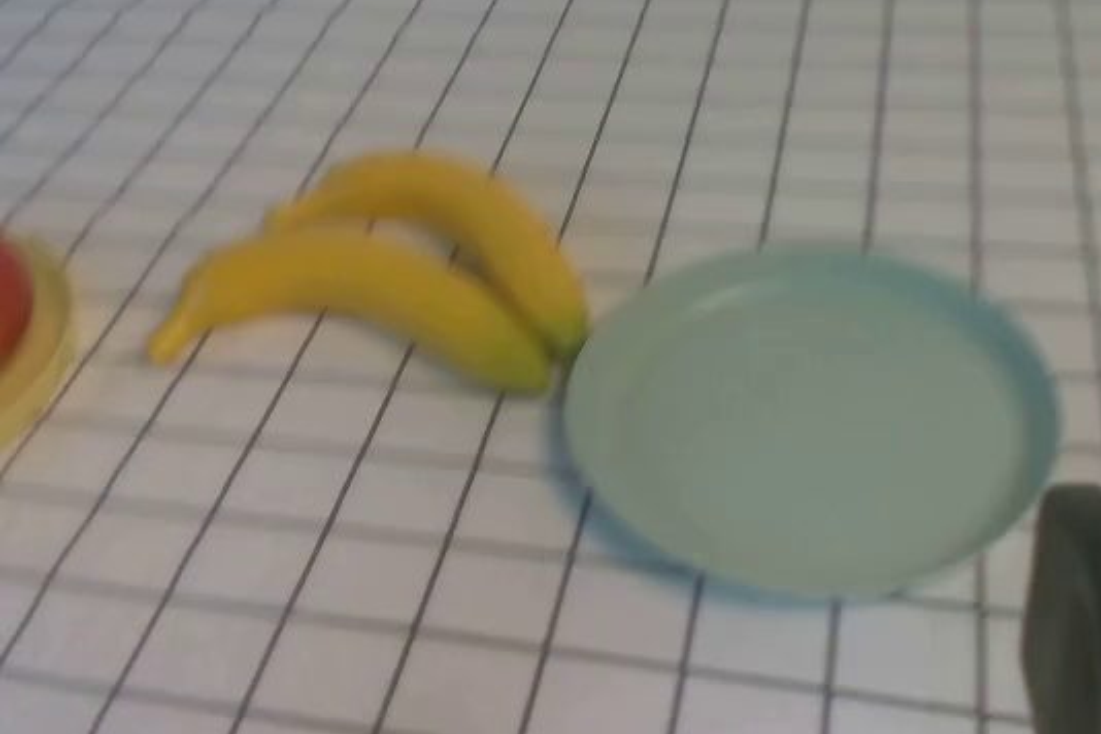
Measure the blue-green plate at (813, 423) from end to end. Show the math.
Physical span ≈ 19.7 cm
Edges: (565, 423), (1058, 423)
Apparent span = 1058 − 565 = 493 px
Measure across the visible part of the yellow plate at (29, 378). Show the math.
Physical span ≈ 8.1 cm
Edges: (32, 421), (45, 249)
Apparent span = √((45 − 32)² + (421 − 249)²) = 172 px
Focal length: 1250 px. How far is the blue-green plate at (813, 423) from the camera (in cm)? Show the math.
Distance = focal length × physical span ÷ apparent span = 1250 × 19.7 ÷ 493 = 49.9 cm
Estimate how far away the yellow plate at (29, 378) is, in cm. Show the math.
Distance = focal length × physical span ÷ apparent span = 1250 × 8.1 ÷ 172 = 58.9 cm
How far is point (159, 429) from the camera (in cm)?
55.7
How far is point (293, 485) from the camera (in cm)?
52.4
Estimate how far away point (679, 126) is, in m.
0.706
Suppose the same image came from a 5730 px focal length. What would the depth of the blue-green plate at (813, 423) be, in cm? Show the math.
Distance = focal length × physical span ÷ apparent span = 5730 × 19.7 ÷ 493 = 229.0 cm
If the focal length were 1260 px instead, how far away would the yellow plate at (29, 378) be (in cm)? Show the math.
Distance = focal length × physical span ÷ apparent span = 1260 × 8.1 ÷ 172 = 59.3 cm
